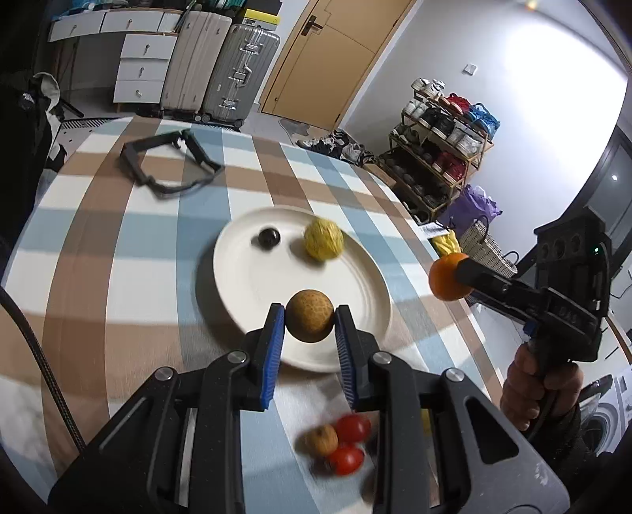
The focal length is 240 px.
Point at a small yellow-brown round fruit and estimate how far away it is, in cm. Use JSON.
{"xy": [310, 309], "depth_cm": 11.3}
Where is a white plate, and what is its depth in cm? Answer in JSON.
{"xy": [253, 277], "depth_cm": 23.4}
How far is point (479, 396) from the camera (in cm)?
4.9
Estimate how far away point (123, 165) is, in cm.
25.0
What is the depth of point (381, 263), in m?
0.359
